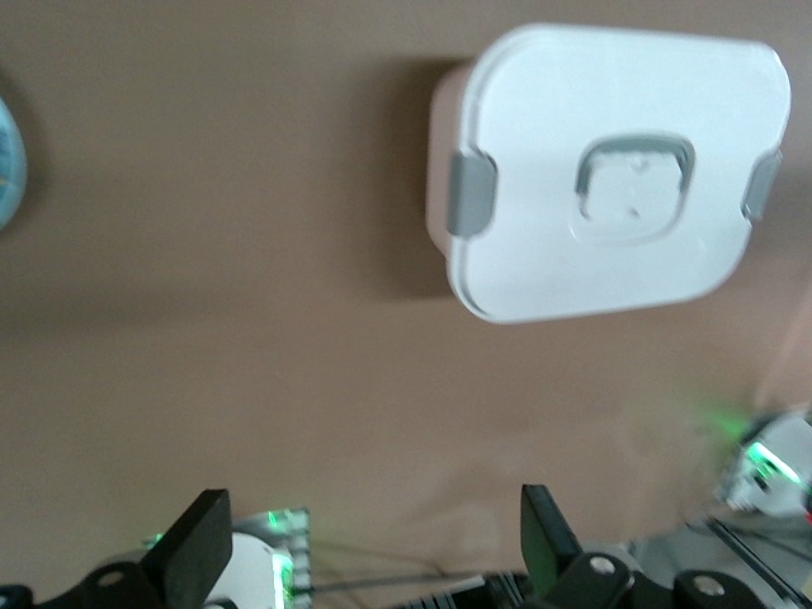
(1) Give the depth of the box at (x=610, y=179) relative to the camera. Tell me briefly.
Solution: The scene depth at the box at (x=610, y=179) is 414 millimetres.
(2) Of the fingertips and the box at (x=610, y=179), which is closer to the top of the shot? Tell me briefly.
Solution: The box at (x=610, y=179) is closer to the top edge than the fingertips.
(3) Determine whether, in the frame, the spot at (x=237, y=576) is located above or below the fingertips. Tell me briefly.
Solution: In the frame, the spot at (x=237, y=576) is below the fingertips.
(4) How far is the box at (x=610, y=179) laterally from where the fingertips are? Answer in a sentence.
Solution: Centering the tool tip on the box at (x=610, y=179) calls for a sideways translation of 180 millimetres right.
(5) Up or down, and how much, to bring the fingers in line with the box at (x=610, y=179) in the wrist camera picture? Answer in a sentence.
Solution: The up/down offset of the box at (x=610, y=179) from the tool axis, in the gripper frame, is 150 millimetres up.
